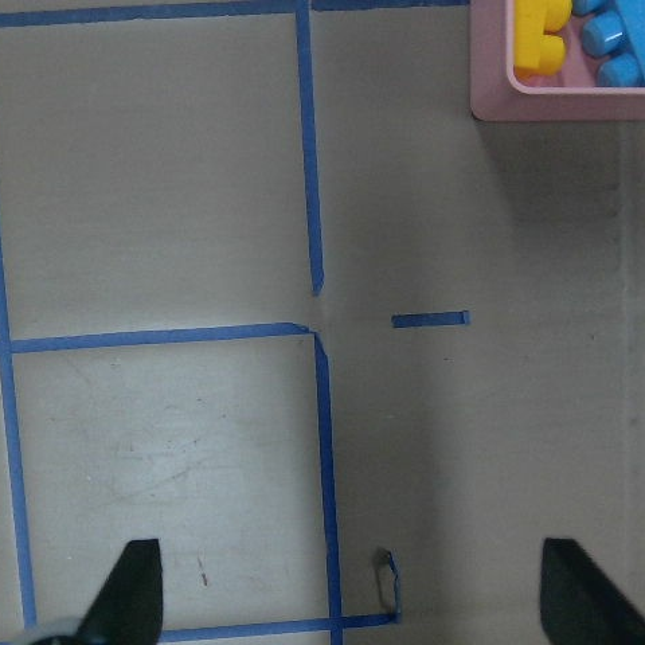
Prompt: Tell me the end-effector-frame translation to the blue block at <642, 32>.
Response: right: 8.6 in, up: 9.0 in, forward: 11.9 in

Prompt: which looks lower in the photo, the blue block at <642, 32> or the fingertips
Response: the fingertips

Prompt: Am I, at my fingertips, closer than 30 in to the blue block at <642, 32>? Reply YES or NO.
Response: YES

